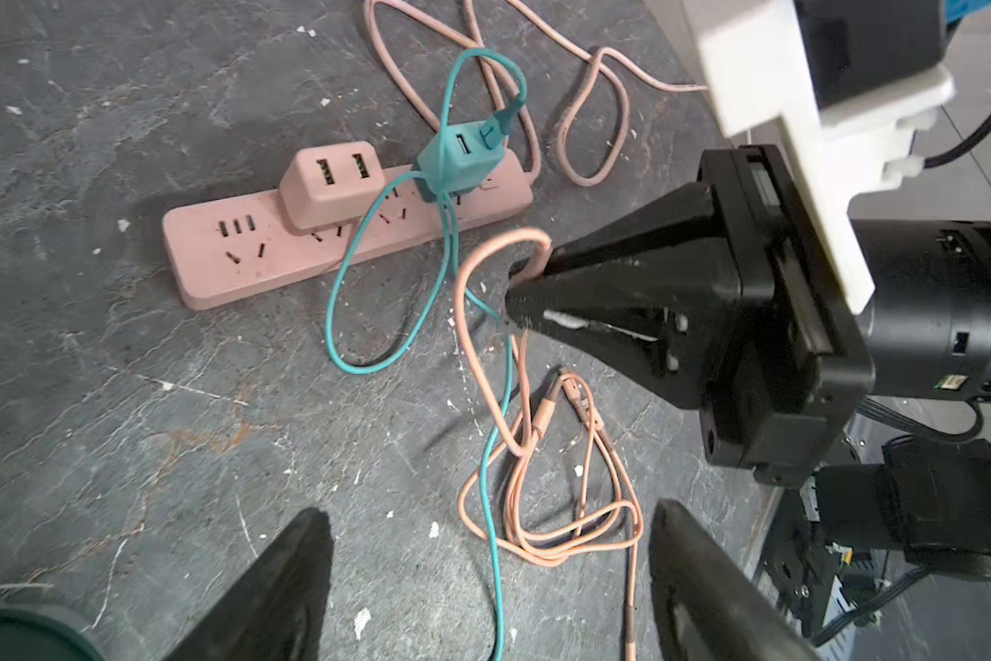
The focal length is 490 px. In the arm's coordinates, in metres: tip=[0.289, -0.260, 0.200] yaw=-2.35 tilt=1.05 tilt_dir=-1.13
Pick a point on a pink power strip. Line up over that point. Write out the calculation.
Pink power strip: pixel (234, 245)
Spot straight below the gripper: (292, 536)
Offset right in the picture ≈ -0.054 m
Offset up in the picture ≈ 0.118 m
Picture right, in the arm's axes = (cos(yaw), sin(yaw)) = (cos(-2.35), sin(-2.35)) = (-0.703, -0.711)
Picture up, in the arm's axes = (-sin(yaw), cos(yaw)) = (0.711, -0.703)
Move = offset right · picture right + offset up · picture up = -0.054 · (-0.703, -0.711) + 0.118 · (0.711, -0.703) = (0.122, -0.045) m
Target = tip + move = (0.289, -0.260) + (0.122, -0.045) = (0.411, -0.305) m
Length of the move = √(0.122² + (-0.045)²) = 0.130 m
Lined up before moving (within 0.02 m)? 0.130 ≥ 0.02, so no
